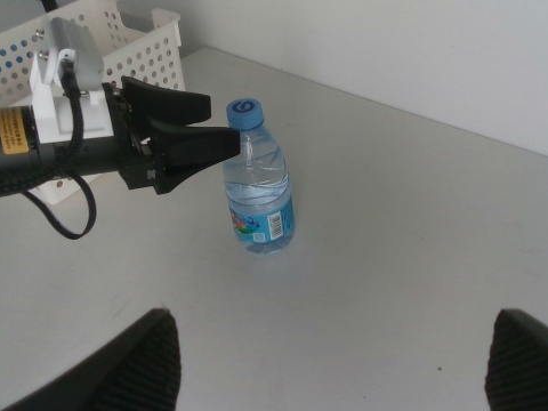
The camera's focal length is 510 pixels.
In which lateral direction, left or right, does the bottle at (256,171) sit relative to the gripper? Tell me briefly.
Aligning the TCP with the bottle at (256,171) requires a shift to the left.
